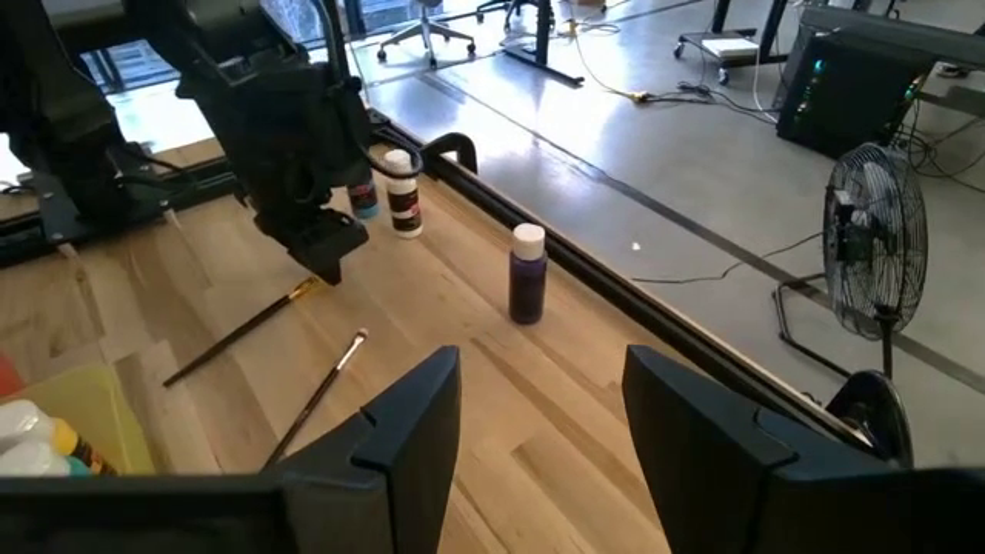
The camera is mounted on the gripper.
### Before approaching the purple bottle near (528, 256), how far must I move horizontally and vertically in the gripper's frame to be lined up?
The gripper should go 1 centimeter right and 8 centimeters down.

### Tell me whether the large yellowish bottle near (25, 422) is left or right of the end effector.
The answer is left.

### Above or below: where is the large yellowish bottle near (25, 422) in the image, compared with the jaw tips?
The large yellowish bottle near (25, 422) appears below the jaw tips in the image.

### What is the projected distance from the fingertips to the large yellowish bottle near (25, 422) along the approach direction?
I'd say 14 centimeters.

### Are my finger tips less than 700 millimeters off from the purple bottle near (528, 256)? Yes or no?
yes

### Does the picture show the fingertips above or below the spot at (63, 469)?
The fingertips appear above the spot at (63, 469) in the picture.

